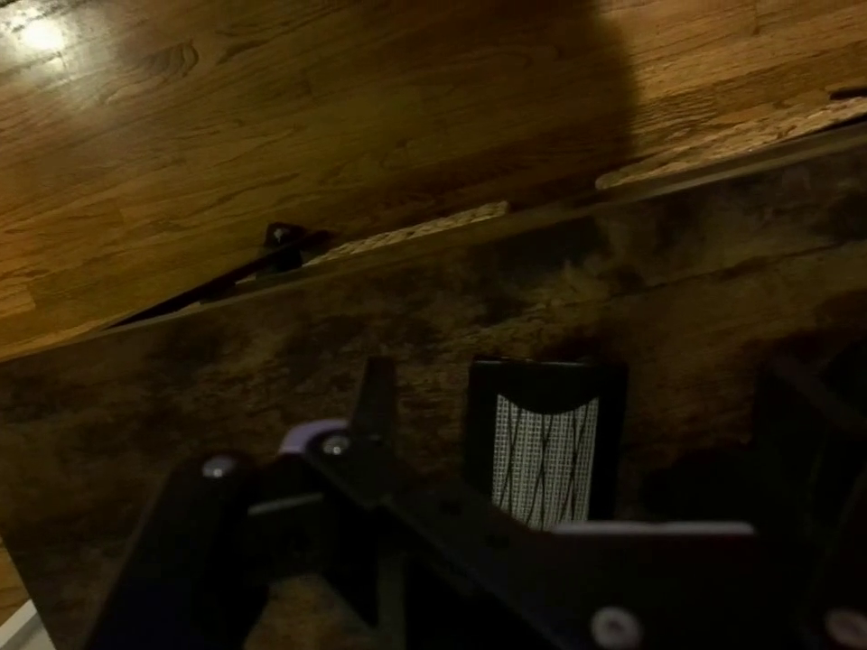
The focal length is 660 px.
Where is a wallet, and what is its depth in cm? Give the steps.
Location: (545, 452)
Endpoints: (464, 438), (618, 449)
Size in the image = √((618 - 464)² + (449 - 438)²) = 154 px
Real size ≈ 9.1 cm
Distance from the camera = focal length × real size / size in the image = 660 × 9.1 / 154 = 39.0 cm
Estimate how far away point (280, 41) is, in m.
1.101
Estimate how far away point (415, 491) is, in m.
0.095
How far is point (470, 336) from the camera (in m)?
0.400
